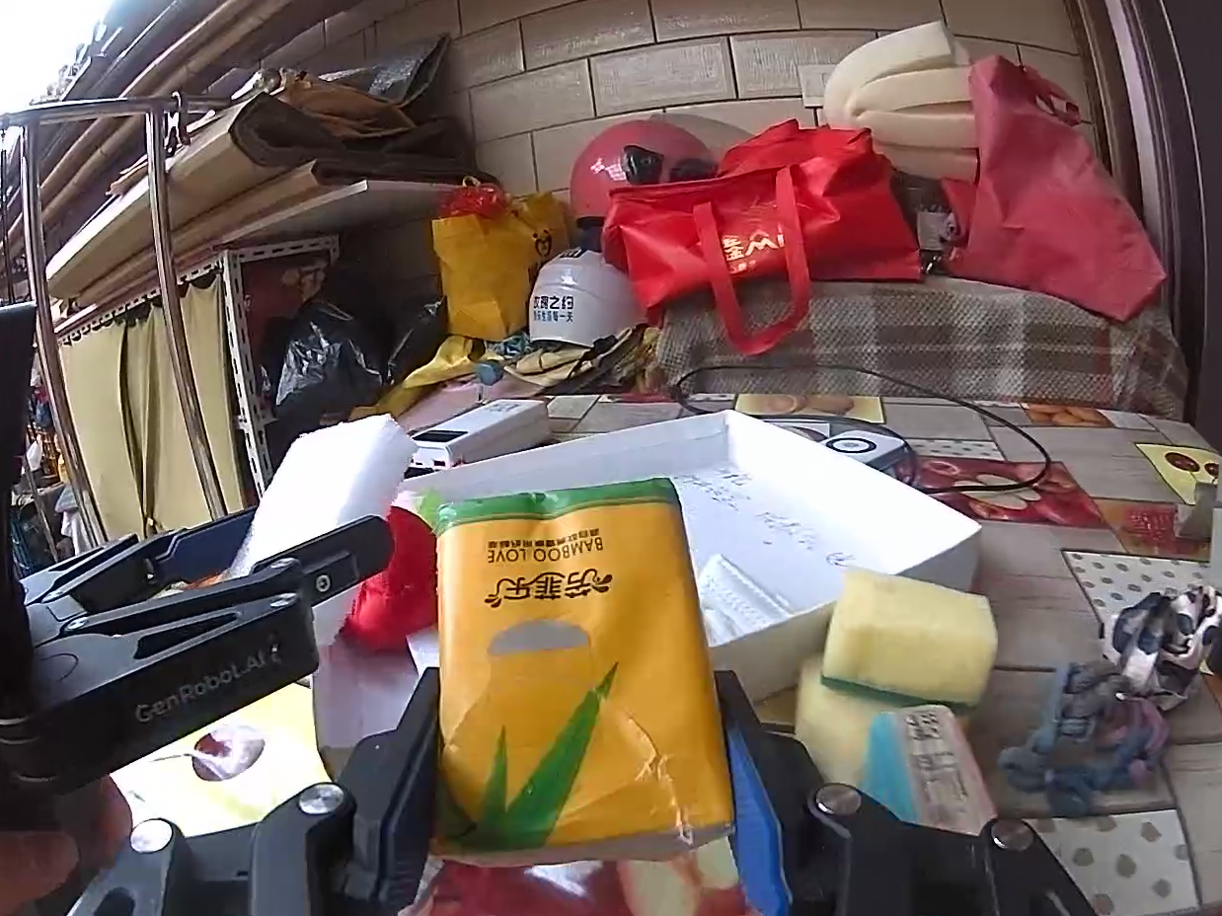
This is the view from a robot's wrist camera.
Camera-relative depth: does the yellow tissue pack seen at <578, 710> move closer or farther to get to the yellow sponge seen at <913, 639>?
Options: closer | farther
farther
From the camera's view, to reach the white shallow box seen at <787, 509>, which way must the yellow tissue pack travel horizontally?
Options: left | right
right
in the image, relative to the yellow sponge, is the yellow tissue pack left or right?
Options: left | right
left
